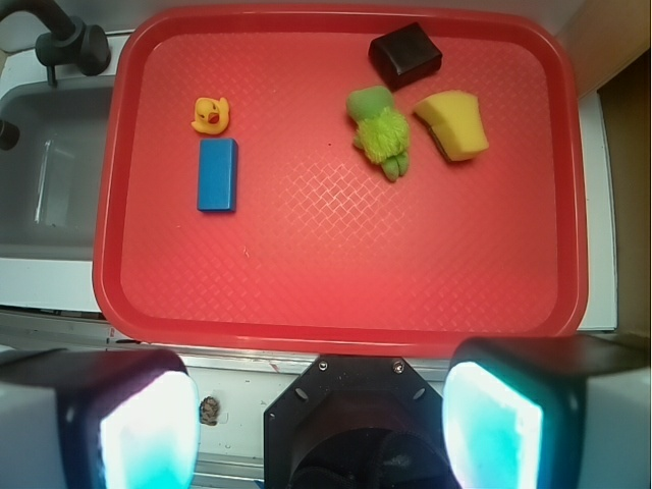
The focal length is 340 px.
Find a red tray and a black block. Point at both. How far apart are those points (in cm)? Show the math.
Red tray: pixel (336, 294), depth ≈ 28.4 cm
Black block: pixel (404, 55), depth ≈ 27.9 cm
Difference across the image ≈ 21.2 cm
Depth difference = 28.4 − 27.9 = 0.5 cm
Straight-line distance = √(difference across the image² + depth difference²) = √(21.2² + 0.5²) = 21.2 cm
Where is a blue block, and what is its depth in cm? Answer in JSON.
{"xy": [218, 174], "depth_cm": 28.1}
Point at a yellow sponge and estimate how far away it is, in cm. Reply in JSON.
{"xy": [454, 124], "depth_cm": 26.2}
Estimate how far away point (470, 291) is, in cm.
28.1
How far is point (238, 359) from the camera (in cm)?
28.5
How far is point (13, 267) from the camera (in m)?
0.303
